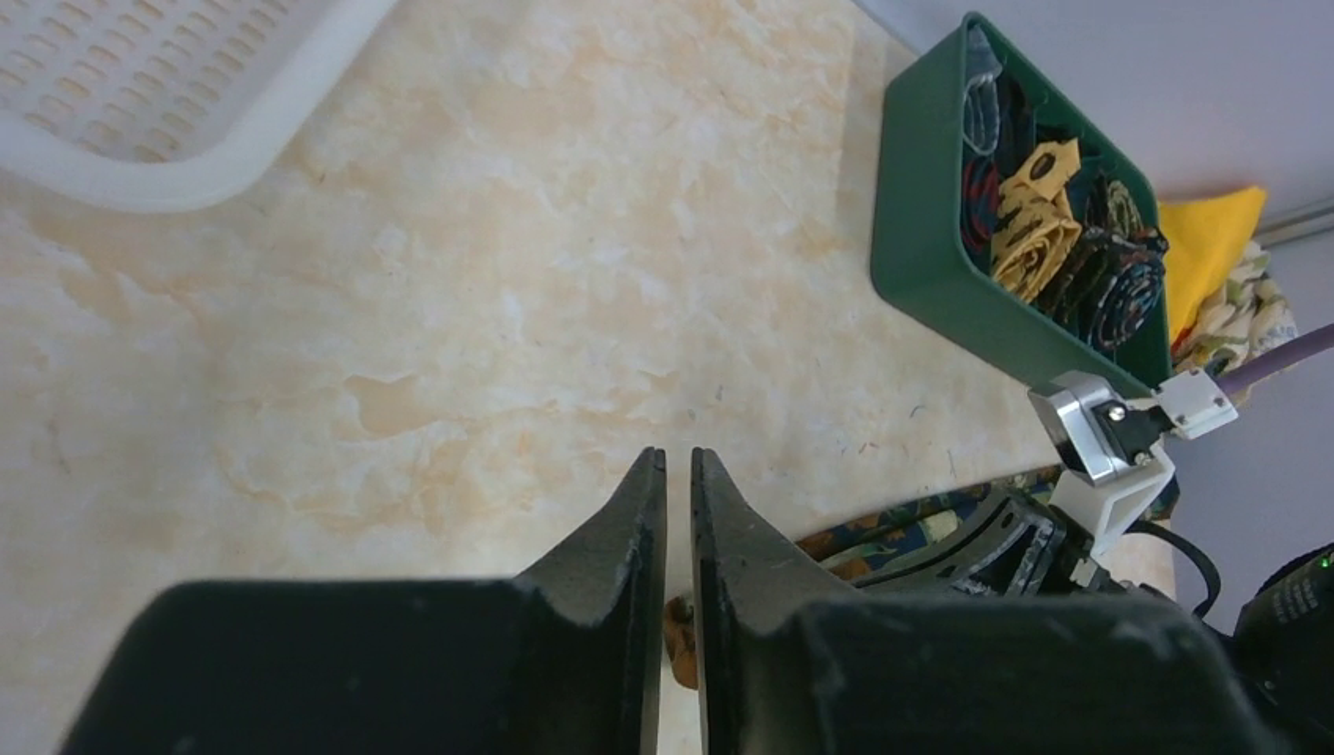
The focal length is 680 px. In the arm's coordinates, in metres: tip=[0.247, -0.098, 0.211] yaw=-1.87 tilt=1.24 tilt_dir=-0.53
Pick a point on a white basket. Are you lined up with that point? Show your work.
White basket: at (164, 90)
Going straight down, the gripper lands at: (440, 527)
Gap right in the image ≈ -0.133 m
Gap up in the image ≈ 0.168 m
Image right, in the arm's axes = (cos(yaw), sin(yaw)) = (cos(-1.87), sin(-1.87)) = (-0.295, -0.956)
Image up, in the arm's axes = (-sin(yaw), cos(yaw)) = (0.956, -0.295)
Move = gap right × image right + gap up × image up = -0.133 × (-0.295, -0.956) + 0.168 × (0.956, -0.295) = (0.200, 0.078) m
Target = tip + move = (0.247, -0.098) + (0.200, 0.078) = (0.447, -0.020) m
Length of the move = √(0.200² + 0.078²) = 0.215 m
Lined up (within 0.02 m)? 0.215 ≥ 0.02, so no
